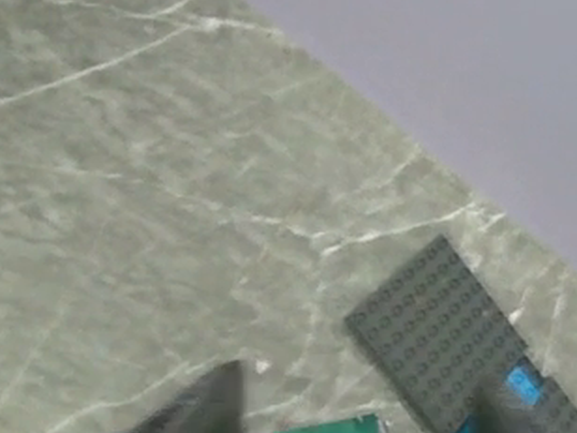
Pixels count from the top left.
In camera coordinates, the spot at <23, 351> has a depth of 21.5 in.
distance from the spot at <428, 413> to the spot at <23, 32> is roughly 16.6 in
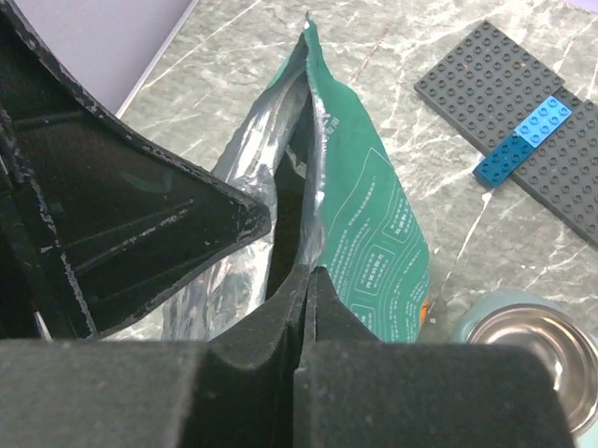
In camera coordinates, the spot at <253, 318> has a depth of 3.7 in.
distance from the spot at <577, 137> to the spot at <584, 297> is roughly 7.2 in
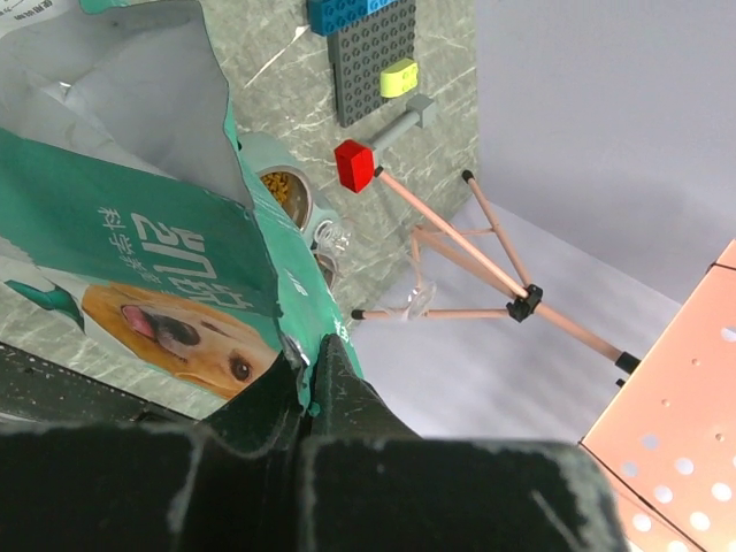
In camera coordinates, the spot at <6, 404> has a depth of 18.4 in.
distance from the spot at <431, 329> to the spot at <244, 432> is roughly 37.5 in
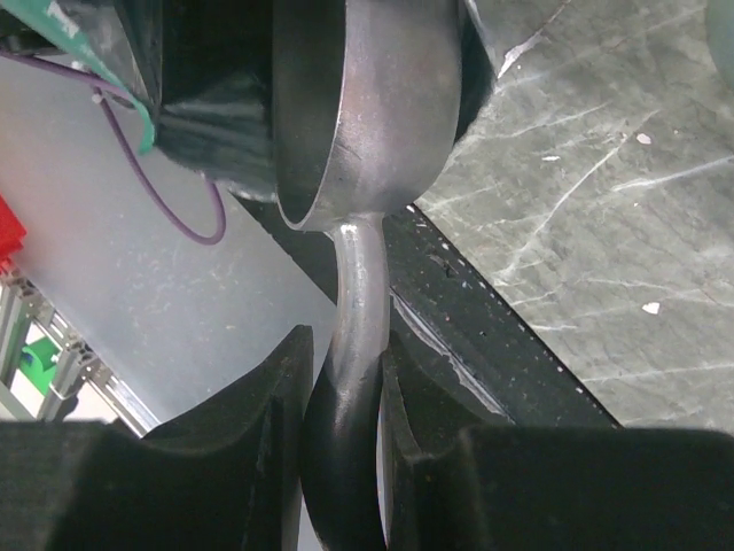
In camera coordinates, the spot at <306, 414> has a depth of 4.6 in.
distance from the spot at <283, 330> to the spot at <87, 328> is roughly 13.4 in
